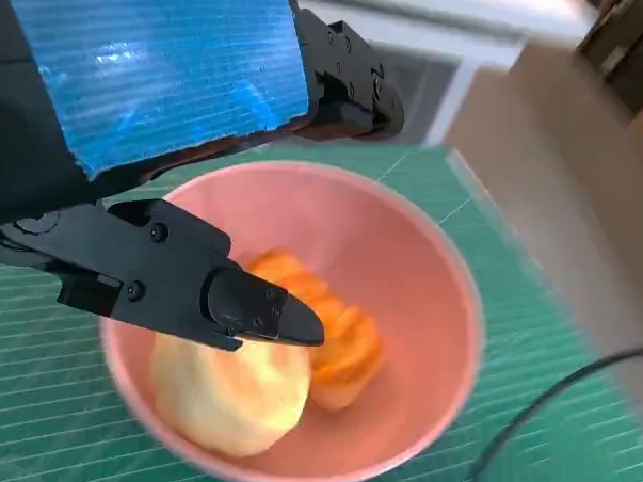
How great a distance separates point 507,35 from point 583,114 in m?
1.759

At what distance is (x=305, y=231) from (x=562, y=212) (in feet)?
5.385

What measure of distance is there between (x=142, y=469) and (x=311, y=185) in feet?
0.675

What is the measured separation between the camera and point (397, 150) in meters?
0.510

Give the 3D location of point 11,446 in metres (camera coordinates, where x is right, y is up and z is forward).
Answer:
(-0.173, -0.114, 0.230)

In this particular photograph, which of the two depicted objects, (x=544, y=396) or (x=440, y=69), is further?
(x=440, y=69)

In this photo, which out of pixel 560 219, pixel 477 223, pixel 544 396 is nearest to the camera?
pixel 544 396

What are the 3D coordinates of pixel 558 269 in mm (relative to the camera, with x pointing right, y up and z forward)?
(808, -96, 1425)

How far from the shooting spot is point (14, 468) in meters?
0.224

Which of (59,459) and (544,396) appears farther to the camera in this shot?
(544,396)

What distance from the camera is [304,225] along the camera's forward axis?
30.9cm

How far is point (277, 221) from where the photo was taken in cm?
30.1

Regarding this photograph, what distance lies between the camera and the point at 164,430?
16.5 centimetres

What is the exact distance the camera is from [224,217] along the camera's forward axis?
0.275 m

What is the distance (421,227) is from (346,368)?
0.110 m

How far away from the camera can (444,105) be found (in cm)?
123.4

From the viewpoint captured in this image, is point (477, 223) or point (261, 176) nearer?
point (261, 176)

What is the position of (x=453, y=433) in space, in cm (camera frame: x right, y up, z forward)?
(9.1, -13.2, 28.7)

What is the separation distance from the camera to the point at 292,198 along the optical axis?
0.986 feet

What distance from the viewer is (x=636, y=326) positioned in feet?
4.327

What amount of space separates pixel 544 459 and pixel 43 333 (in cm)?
35.0

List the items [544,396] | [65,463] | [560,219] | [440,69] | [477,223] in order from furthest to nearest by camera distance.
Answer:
[560,219] > [440,69] > [477,223] > [544,396] > [65,463]

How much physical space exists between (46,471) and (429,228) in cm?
26.8
